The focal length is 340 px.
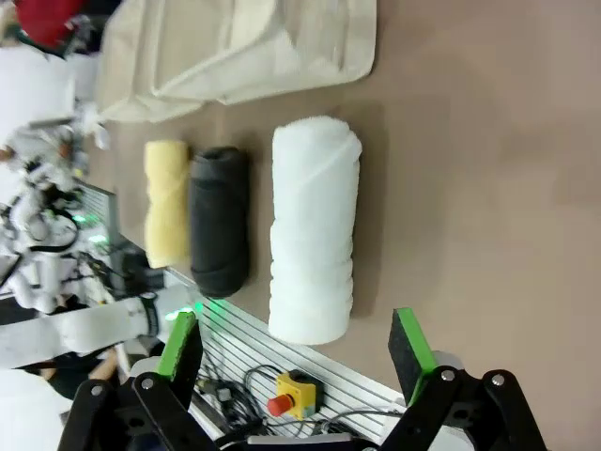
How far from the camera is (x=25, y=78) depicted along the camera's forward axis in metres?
2.881

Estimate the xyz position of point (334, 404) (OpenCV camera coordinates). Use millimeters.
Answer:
(65, 333, 601)

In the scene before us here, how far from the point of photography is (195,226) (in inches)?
17.33

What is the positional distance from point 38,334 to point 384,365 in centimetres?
80.1

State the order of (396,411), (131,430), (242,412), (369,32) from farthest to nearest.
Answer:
(242,412) → (396,411) → (369,32) → (131,430)

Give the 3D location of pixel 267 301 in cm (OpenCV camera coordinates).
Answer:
(-4.7, 9.6, 46.5)

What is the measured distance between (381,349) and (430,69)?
278mm

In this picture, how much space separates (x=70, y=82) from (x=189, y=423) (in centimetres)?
483.1

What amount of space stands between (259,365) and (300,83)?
0.629 m

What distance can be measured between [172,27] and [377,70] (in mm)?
309

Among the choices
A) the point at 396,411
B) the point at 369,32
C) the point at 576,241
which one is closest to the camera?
the point at 576,241

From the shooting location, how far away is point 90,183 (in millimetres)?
2132

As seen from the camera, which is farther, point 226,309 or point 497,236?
point 226,309

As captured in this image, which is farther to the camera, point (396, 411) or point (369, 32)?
point (396, 411)

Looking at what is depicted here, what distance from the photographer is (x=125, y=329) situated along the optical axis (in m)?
0.807

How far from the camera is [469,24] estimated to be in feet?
0.755

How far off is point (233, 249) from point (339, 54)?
27.3cm

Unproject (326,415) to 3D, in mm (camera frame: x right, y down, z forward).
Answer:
(50, 369, 619)

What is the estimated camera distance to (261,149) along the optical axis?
0.437 metres

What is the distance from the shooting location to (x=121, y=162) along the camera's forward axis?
0.894 m

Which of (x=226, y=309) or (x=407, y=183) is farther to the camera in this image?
(x=226, y=309)

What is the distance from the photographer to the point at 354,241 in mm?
349

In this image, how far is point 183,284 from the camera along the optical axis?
0.967 meters
